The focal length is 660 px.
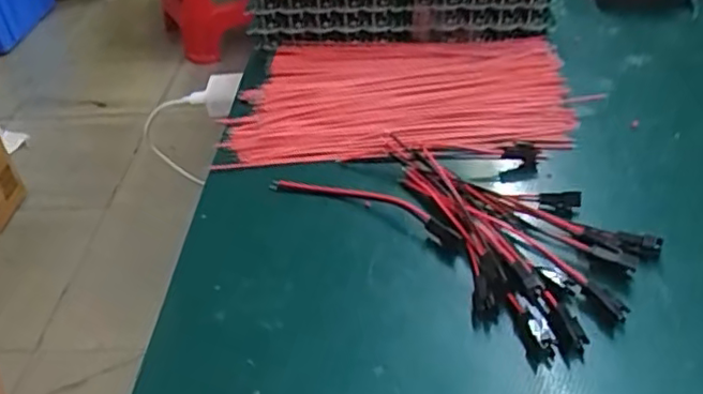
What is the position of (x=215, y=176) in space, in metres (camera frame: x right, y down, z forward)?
(-0.070, -0.011, 0.342)

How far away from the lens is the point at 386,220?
1.015 feet

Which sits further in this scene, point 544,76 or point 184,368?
point 544,76

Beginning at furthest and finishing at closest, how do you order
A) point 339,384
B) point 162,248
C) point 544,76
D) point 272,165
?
point 162,248 → point 544,76 → point 272,165 → point 339,384

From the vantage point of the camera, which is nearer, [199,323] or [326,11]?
[199,323]

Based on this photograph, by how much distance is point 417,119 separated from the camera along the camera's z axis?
0.363 meters

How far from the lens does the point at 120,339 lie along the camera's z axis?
1200 millimetres

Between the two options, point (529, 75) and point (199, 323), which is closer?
point (199, 323)

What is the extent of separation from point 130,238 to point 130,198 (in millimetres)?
120

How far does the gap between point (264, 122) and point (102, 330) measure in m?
0.990

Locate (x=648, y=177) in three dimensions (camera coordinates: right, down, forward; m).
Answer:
(0.143, -0.010, 0.318)

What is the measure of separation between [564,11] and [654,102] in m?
0.110

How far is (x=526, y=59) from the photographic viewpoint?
0.412 metres

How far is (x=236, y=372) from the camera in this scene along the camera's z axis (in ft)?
0.802

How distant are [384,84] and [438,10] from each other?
8.3 cm

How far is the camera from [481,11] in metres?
0.435

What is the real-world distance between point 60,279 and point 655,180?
4.172 ft

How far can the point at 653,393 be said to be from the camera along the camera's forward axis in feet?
0.767

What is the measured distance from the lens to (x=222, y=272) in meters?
0.283

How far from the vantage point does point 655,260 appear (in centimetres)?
27.6

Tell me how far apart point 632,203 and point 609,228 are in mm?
21

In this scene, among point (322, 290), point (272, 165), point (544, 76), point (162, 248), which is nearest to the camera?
point (322, 290)

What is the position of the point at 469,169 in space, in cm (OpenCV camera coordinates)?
(6.2, -1.4, 34.6)
